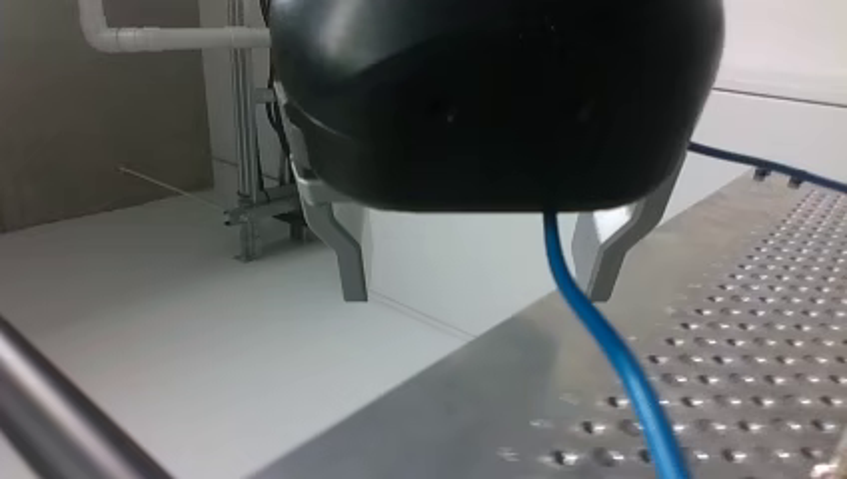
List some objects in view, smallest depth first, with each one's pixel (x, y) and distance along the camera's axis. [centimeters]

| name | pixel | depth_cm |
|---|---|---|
| metal tube | [46, 418] | 22.9 |
| perforated metal plate | [736, 308] | 30.0 |
| white pipe | [92, 20] | 137.8 |
| metal tube | [242, 84] | 170.4 |
| metal support frame | [254, 204] | 186.5 |

